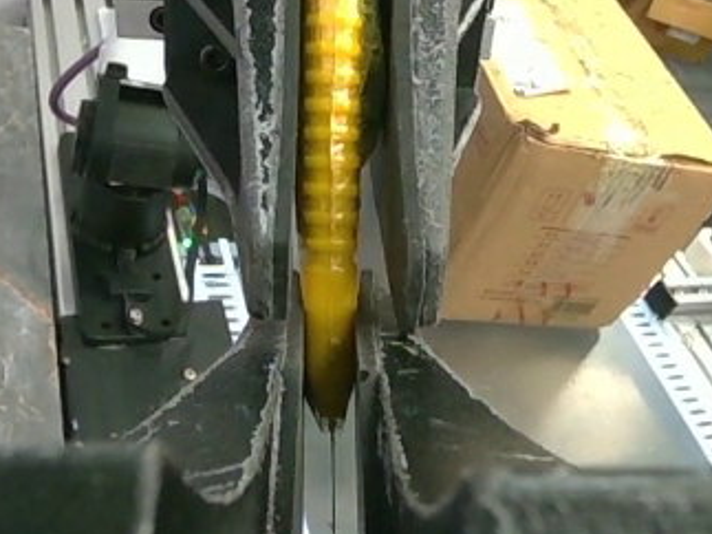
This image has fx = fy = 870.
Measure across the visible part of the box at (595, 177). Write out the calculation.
Physical span: about 25.8 cm
Edges: (562, 326), (631, 22)
Span in the image = sqrt((631 - 562)^2 + (326 - 22)^2) = 312 px
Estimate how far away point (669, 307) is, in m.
0.757
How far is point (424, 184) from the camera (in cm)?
11.2
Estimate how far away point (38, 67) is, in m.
0.742
